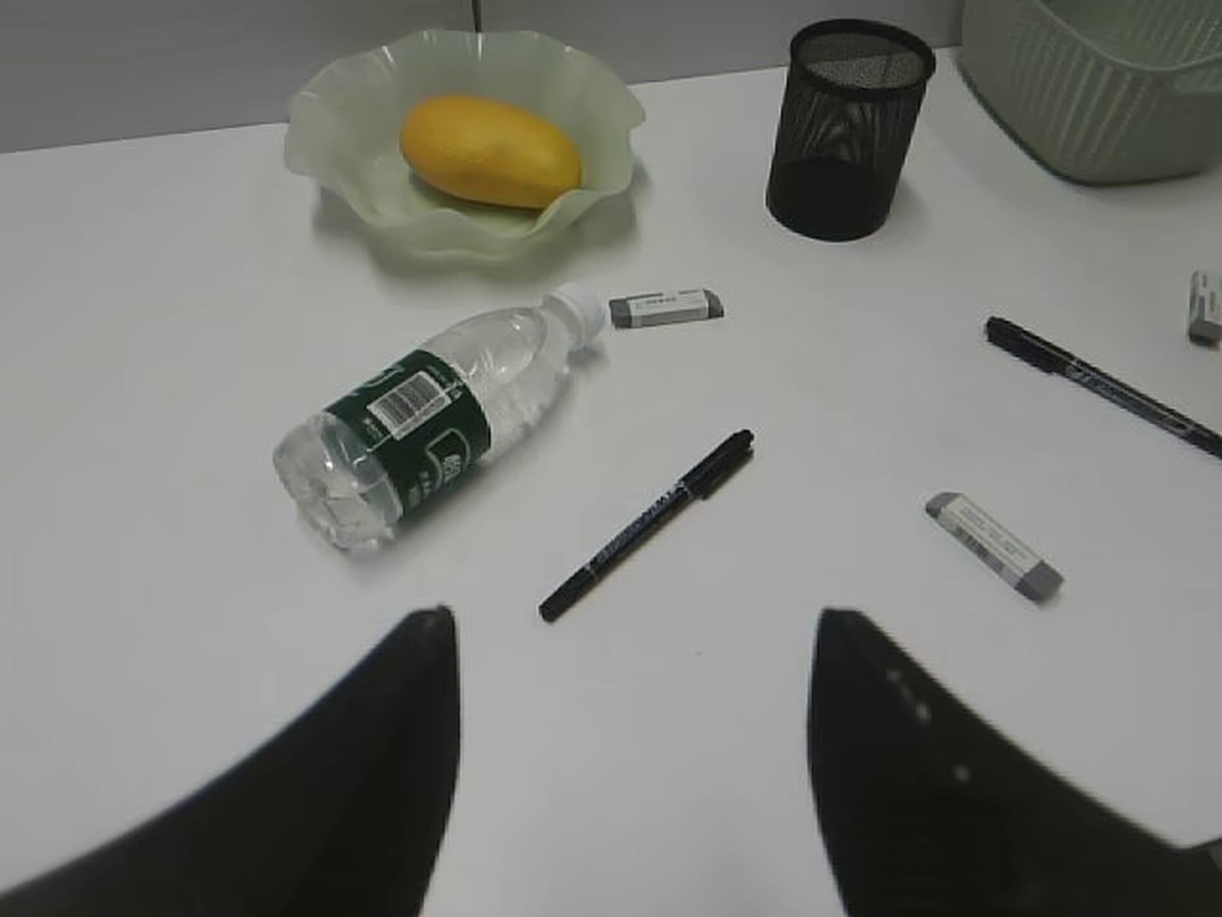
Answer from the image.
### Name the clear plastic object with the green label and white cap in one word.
Bottle

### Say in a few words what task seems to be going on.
Picking up and tidying tabletop items

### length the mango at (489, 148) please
112 mm

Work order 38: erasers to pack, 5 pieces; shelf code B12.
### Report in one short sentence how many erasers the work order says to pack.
The work order says to pack 5 pieces.

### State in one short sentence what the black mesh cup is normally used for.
It is normally used for holding pens and other stationery.

